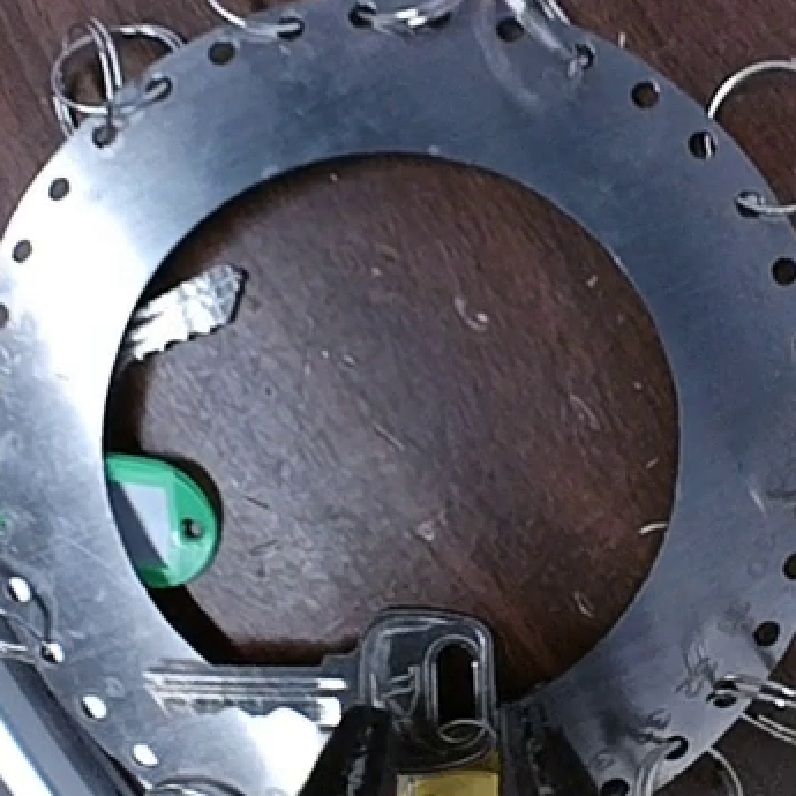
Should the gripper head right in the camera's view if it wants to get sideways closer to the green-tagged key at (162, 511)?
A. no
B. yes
A
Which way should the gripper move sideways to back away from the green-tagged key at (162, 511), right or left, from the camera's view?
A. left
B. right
B
